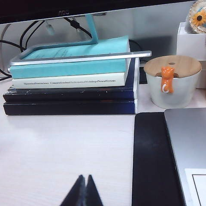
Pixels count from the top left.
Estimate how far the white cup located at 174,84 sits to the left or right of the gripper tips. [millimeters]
125 right
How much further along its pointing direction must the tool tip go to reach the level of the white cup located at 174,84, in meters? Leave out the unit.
0.251
